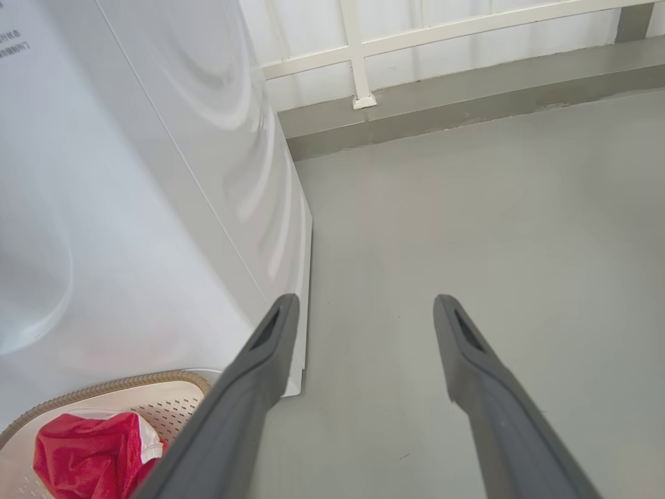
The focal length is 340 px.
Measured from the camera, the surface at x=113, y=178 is 8.8 inches away.
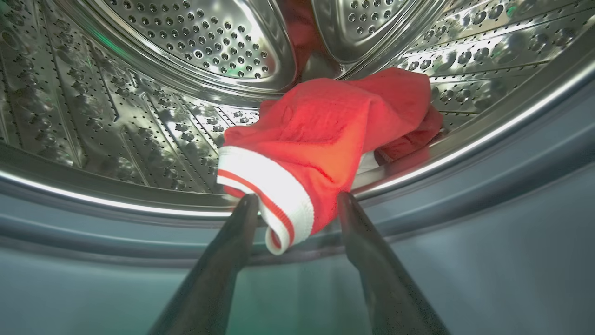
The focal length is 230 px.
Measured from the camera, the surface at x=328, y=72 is 11.6 inches away.
